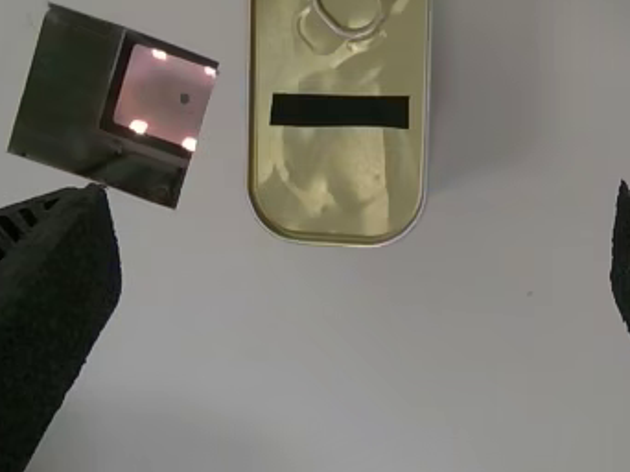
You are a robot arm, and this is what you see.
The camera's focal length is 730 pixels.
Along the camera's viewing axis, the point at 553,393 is 27 centimetres out.
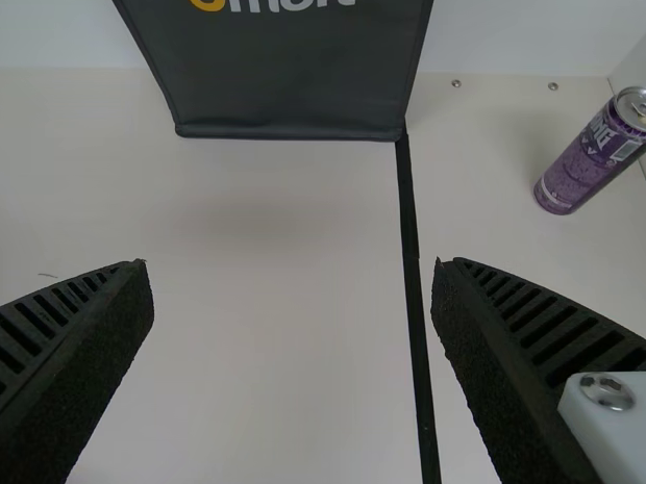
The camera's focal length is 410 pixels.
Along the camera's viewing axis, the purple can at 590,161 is 41 centimetres out.
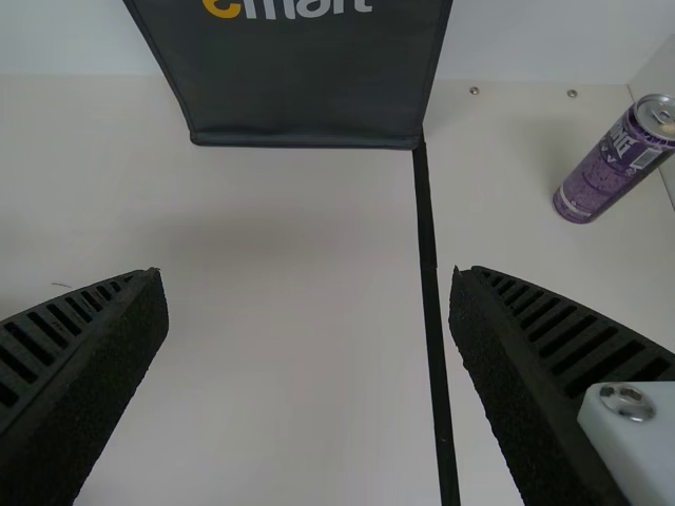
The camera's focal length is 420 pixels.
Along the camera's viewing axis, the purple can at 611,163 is 41 centimetres out.
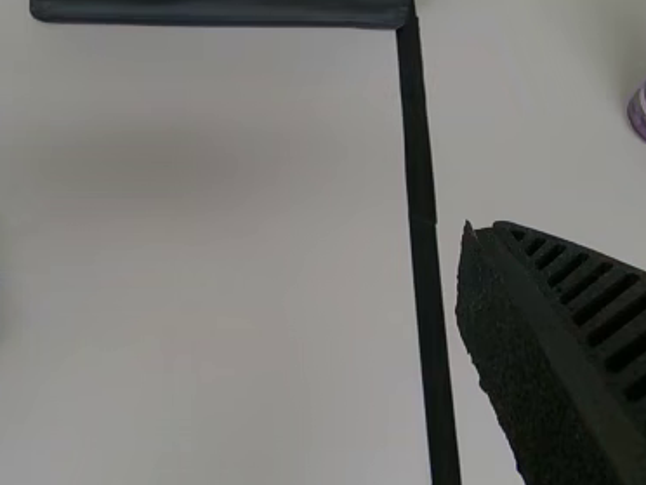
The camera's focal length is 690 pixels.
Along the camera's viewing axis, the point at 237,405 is 42 centimetres out.
